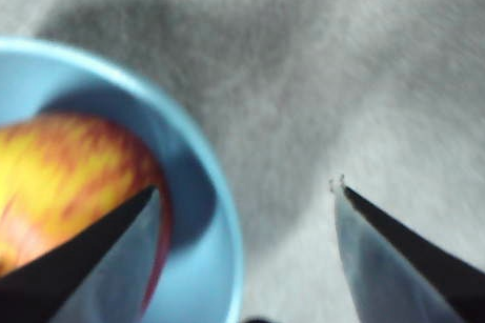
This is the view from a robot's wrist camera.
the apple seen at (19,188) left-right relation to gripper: Left
